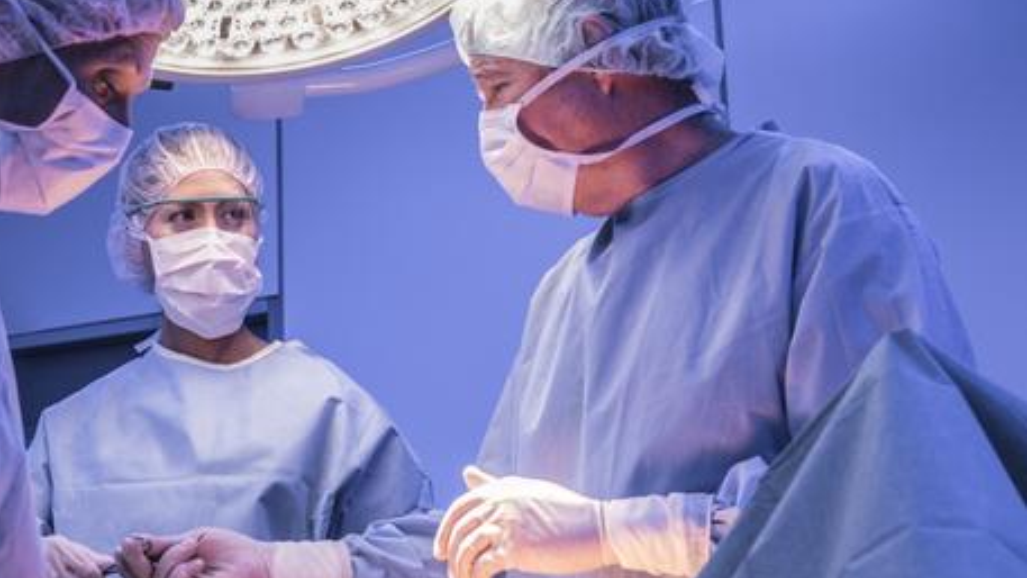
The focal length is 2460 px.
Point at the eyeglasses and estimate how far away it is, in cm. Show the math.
Position in the image: (203, 212)
Edges: (126, 212), (259, 212)
Size in the image = 259 - 126 = 133 px
Physical size ≈ 16.7 cm
Depth = focal length * physical size / size in the image = 2460 * 16.7 / 133 = 308.9 cm
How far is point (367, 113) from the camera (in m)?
3.64
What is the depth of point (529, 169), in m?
2.54
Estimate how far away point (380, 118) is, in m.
3.62
